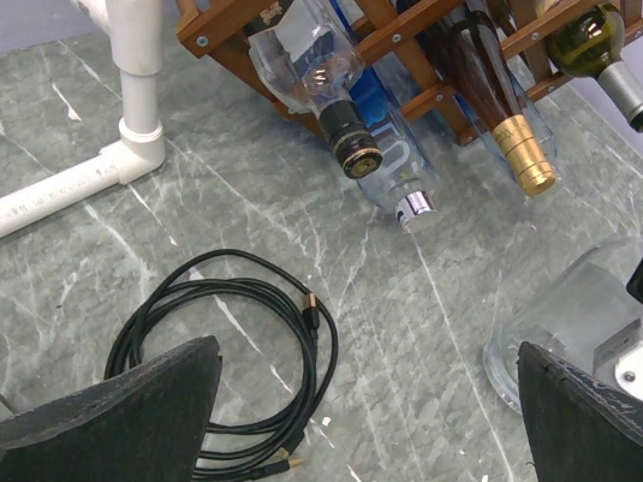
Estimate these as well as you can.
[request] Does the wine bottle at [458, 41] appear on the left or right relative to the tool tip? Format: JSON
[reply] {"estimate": "right"}
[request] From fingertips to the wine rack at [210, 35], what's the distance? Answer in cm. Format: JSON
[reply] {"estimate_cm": 29.4}
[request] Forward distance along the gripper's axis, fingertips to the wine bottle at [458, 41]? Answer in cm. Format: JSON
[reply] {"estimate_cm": 36.5}
